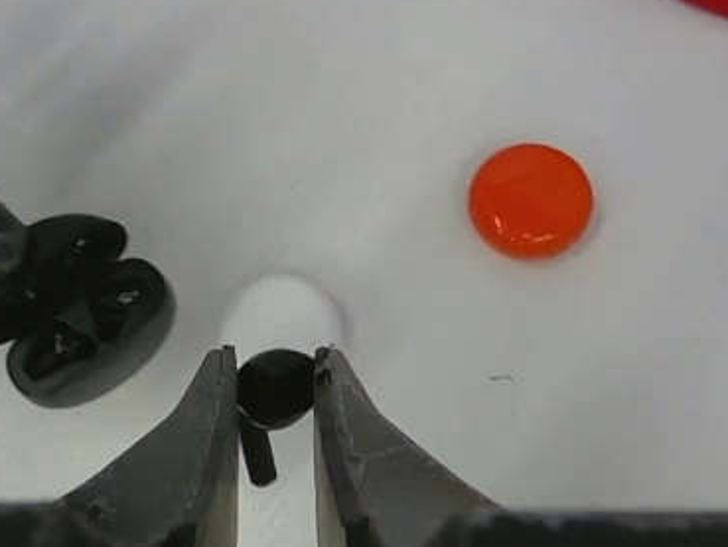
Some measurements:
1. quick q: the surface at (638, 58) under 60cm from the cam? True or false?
true
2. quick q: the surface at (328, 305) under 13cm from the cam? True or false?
false
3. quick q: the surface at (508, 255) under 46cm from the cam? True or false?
true
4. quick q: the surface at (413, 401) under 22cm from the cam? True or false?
false
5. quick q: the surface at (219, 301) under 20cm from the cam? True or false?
false
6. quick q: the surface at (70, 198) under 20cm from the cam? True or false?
false
